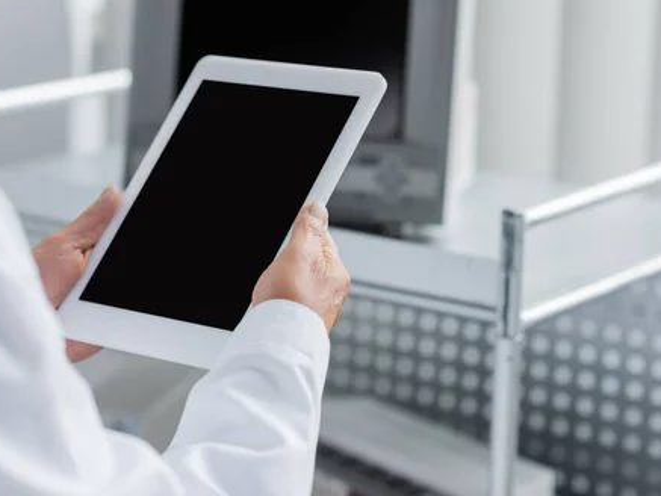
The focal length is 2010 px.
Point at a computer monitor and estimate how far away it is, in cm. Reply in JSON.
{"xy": [315, 29], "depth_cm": 188.6}
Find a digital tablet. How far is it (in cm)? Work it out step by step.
Position in the image: (218, 204)
Opposite edges: (106, 347), (324, 68)
Apparent size = sqrt((324 - 106)^2 + (347 - 68)^2) = 354 px
Physical size: about 27.2 cm
Depth = focal length * physical size / apparent size = 2010 * 27.2 / 354 = 154.4 cm
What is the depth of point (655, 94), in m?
2.176
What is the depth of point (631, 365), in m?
2.001
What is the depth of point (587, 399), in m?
2.044
